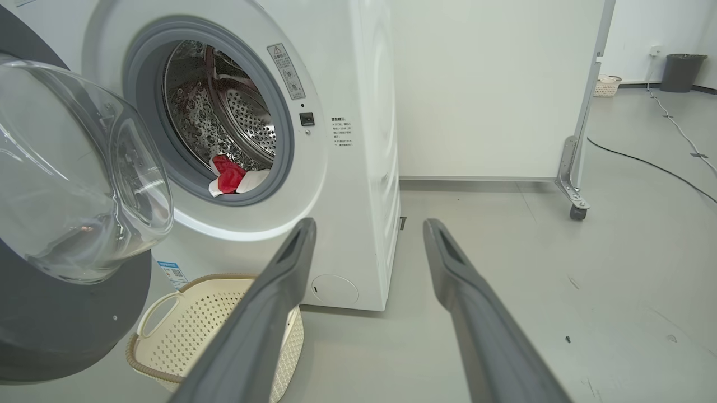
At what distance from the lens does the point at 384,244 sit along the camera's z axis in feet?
1.915

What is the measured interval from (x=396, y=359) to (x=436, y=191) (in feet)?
2.479

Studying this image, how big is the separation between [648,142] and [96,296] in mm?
2099

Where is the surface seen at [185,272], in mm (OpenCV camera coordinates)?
(-433, 130, 693)

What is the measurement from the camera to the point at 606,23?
70.6 centimetres

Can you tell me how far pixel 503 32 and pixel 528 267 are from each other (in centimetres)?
65.8

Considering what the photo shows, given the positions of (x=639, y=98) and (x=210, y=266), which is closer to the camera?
(x=210, y=266)

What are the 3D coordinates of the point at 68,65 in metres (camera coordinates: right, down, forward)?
(-0.495, -0.266, 0.450)

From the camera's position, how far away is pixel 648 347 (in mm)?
514

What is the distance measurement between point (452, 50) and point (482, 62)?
94 mm

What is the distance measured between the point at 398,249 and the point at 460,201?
372mm

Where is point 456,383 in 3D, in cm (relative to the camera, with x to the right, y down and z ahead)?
(18.3, 30.2, 51.0)

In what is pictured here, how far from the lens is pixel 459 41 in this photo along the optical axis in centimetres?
80.5

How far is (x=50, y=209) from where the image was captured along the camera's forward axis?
0.271 m

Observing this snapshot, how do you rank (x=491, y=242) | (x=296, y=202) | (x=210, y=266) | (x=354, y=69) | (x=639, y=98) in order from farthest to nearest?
(x=639, y=98), (x=491, y=242), (x=210, y=266), (x=296, y=202), (x=354, y=69)

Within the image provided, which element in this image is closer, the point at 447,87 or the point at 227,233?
the point at 227,233

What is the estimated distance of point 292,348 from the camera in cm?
51.8

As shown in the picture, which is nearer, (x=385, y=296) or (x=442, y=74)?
(x=385, y=296)

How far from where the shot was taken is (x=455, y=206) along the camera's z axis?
1.043 meters

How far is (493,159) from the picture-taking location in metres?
0.981

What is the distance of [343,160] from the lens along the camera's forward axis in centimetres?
44.7

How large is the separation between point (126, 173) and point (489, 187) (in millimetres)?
1151

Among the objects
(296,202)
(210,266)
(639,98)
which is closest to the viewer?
(296,202)
